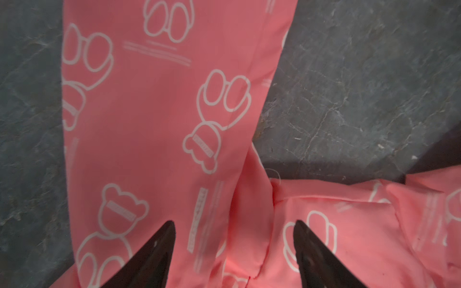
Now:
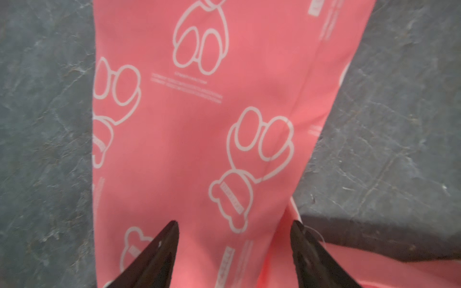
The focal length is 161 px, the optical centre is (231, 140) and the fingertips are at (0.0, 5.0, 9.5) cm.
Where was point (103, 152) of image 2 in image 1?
[75, 116]
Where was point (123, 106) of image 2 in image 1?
[95, 72]
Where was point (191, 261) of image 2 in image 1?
[168, 206]
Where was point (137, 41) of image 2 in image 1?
[107, 13]
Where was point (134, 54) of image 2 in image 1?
[105, 23]
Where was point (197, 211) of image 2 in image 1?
[173, 162]
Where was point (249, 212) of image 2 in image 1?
[218, 154]
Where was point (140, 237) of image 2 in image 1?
[118, 193]
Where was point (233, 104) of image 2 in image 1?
[201, 67]
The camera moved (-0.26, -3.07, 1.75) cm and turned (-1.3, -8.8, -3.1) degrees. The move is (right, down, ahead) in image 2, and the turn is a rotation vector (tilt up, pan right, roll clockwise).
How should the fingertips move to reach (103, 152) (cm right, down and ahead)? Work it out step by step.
Same point in image 1: (75, 116)
Lens distortion: small
Corrected for the turn = (75, 116) rotated by (1.3, 8.8, 3.1) degrees = (118, 109)
Parallax in y = 109 - 152 = -43 px
Pixels from centre = 109 - 140 = -31 px
Depth = (focal length * move down - pixels from centre * move ahead) / parallax = (161 * (-3.07) - (-31) * 1.75) / (-43) = (-494.27 - (-54.25)) / (-43) = -440.02 / (-43) = 10.2 cm
Right of the camera = (x - centre x) * depth / focal length = (103 - 231) * 10.2 / 161 = -8.1 cm
Down from the camera = (y - centre y) * depth / focal length = (152 - 140) * 10.2 / 161 = 0.8 cm
Offset = (right, down, depth) - fingertips = (-8.1, 0.8, 10.2) - (0.0, 5.0, 9.5) = (-8.1, -4.2, 0.7) cm
Between the fingers? no
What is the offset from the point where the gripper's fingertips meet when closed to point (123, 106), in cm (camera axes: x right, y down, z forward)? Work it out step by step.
Same point in image 1: (95, 72)
Lens distortion: small
Corrected for the turn = (95, 72) rotated by (1.3, 8.8, 3.1) degrees = (135, 69)
Parallax in y = 69 - 106 = -37 px
Pixels from centre = 69 - 140 = -71 px
Depth = (focal length * move down - pixels from centre * move ahead) / parallax = (161 * (-3.07) - (-71) * 1.75) / (-37) = (-494.27 - (-124.25)) / (-37) = -370.02 / (-37) = 10.0 cm
Right of the camera = (x - centre x) * depth / focal length = (123 - 231) * 10.0 / 161 = -6.7 cm
Down from the camera = (y - centre y) * depth / focal length = (106 - 140) * 10.0 / 161 = -2.1 cm
Offset = (right, down, depth) - fingertips = (-6.7, -2.1, 10.0) - (0.0, 5.0, 9.5) = (-6.7, -7.1, 0.5) cm
Between the fingers? no
